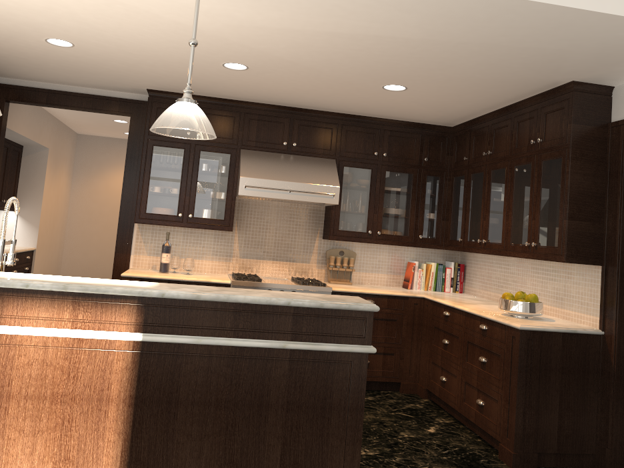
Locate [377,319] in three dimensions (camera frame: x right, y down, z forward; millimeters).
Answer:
(606, 785, 5541)

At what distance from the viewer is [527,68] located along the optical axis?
381cm

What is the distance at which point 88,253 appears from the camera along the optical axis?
898cm

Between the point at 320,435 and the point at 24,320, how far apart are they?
4.40 ft

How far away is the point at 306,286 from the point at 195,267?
3.94 ft

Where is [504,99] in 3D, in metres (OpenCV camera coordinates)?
(1.55, -1.08, 4.68)

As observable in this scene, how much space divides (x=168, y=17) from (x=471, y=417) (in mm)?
3550

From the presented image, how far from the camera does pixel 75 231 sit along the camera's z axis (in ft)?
29.3

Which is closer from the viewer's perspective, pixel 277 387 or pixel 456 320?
pixel 277 387

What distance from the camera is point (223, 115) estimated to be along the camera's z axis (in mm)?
5530

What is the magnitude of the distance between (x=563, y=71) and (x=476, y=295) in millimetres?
2682

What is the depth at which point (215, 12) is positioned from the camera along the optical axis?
3252mm

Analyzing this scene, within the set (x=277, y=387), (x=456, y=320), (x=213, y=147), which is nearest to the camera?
(x=277, y=387)

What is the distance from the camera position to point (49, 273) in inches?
322

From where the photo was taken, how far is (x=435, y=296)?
5.52m

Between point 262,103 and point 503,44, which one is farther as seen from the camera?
point 262,103

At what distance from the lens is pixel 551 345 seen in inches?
158

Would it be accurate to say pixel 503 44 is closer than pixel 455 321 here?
Yes

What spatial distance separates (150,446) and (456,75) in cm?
305

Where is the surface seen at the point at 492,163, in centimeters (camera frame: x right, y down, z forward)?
(157, -61, 511)

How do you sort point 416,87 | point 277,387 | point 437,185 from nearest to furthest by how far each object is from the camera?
1. point 277,387
2. point 416,87
3. point 437,185

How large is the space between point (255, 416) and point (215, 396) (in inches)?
7.8

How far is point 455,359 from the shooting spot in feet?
16.1
